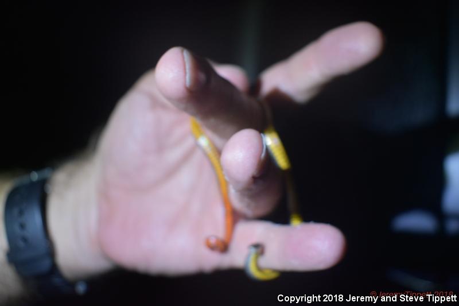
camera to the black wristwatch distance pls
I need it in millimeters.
The depth is 233 millimetres.
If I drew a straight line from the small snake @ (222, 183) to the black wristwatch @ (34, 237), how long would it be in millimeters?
I'd say 122 millimetres.
